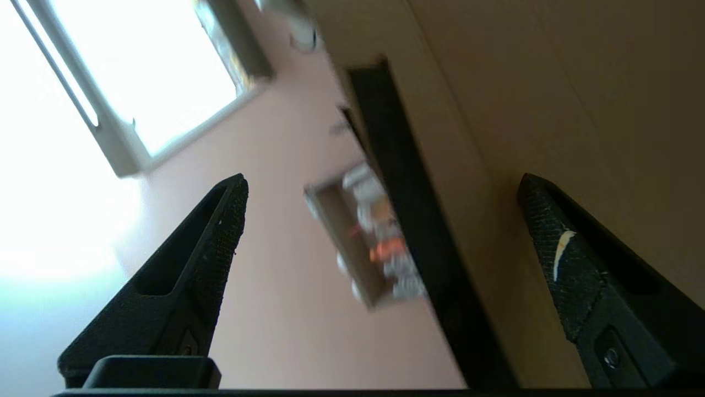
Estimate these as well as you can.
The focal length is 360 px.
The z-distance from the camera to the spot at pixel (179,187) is 1.70 m.
